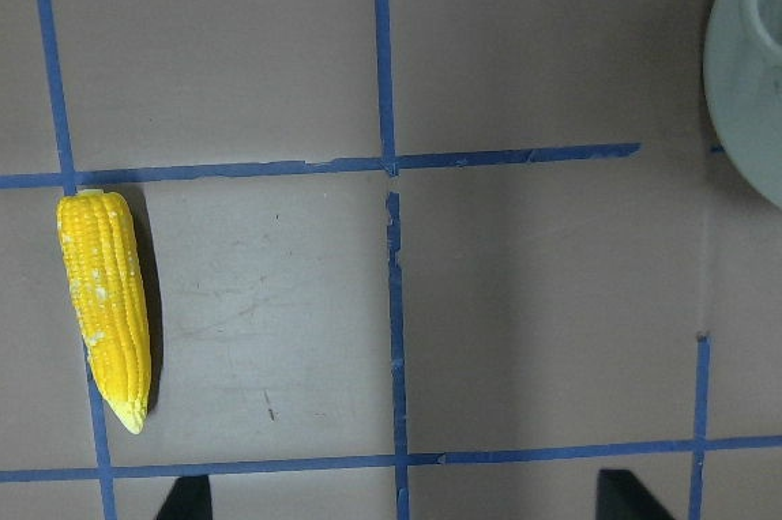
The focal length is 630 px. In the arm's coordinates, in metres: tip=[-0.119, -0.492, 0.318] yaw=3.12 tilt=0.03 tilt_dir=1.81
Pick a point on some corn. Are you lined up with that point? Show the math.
Corn: at (96, 230)
Going straight down, the gripper lands at: (366, 277)
Error right in the picture: about -0.185 m
Error up in the picture: about 0.043 m
Picture right, in the arm's axes = (cos(yaw), sin(yaw)) = (cos(3.12), sin(3.12)) = (-1.000, 0.022)
Picture up, in the arm's axes = (-sin(yaw), cos(yaw)) = (-0.022, -1.000)
Move = error right * picture right + error up * picture up = -0.185 * (-1.000, 0.022) + 0.043 * (-0.022, -1.000) = (0.184, -0.047) m
New position = tip + move = (-0.119, -0.492) + (0.184, -0.047) = (0.065, -0.539) m
Length of the move = sqrt(0.184^2 + (-0.047)^2) = 0.190 m
Lined up (within 0.02 m)? 0.190 >= 0.02, so no
